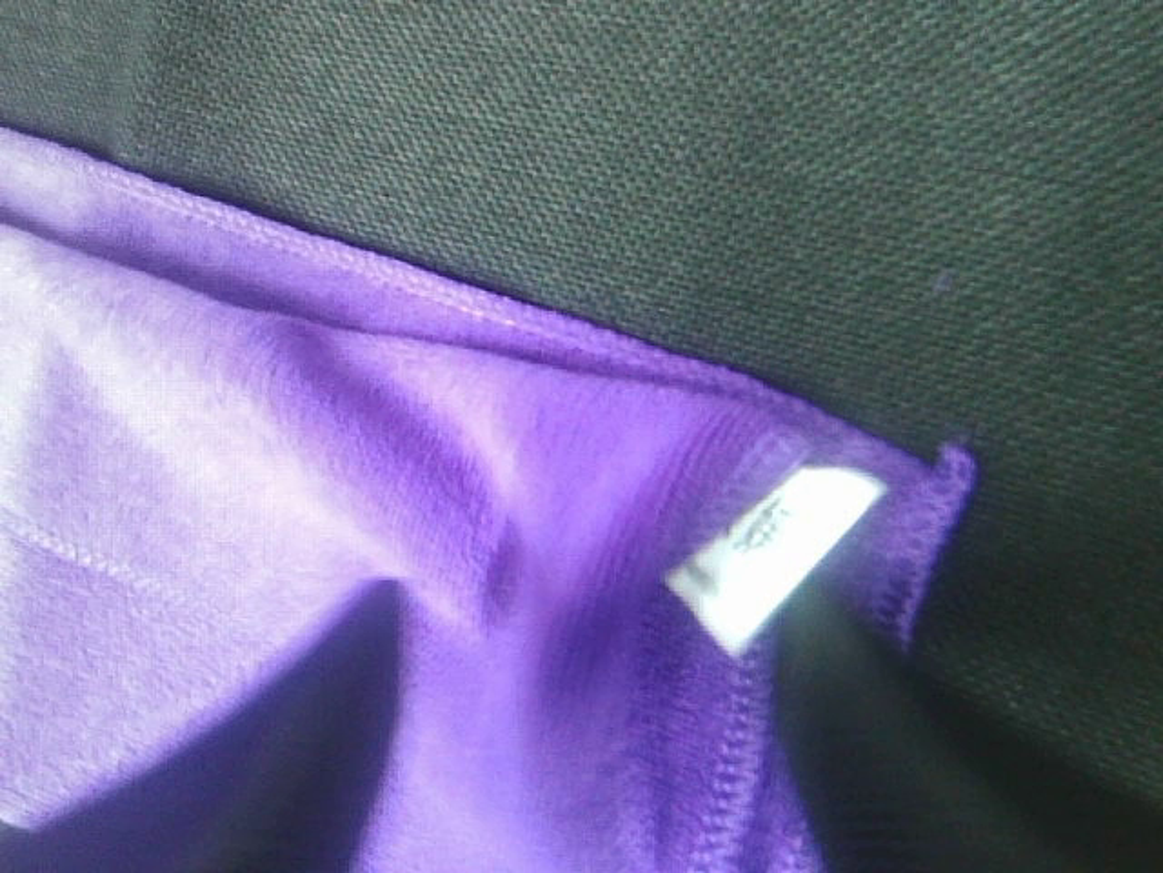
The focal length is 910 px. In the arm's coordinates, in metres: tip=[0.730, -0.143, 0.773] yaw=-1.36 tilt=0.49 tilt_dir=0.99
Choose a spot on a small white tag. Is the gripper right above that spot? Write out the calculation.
Small white tag: pixel (709, 581)
Where the gripper would land: (596, 631)
Error right in the picture ≈ 0.015 m
Error up in the picture ≈ 0.008 m
Picture right, in the arm's axes = (cos(yaw), sin(yaw)) = (cos(-1.36), sin(-1.36)) = (0.209, -0.978)
Picture up, in the arm's axes = (-sin(yaw), cos(yaw)) = (0.978, 0.209)
Move = error right × picture right + error up × picture up = 0.015 × (0.209, -0.978) + 0.008 × (0.978, 0.209) = (0.011, -0.013) m
Target = tip + move = (0.730, -0.143) + (0.011, -0.013) = (0.741, -0.156) m
Length of the move = √(0.011² + (-0.013)²) = 0.017 m
Lined up (within 0.02 m)? 0.017 < 0.02, so yes
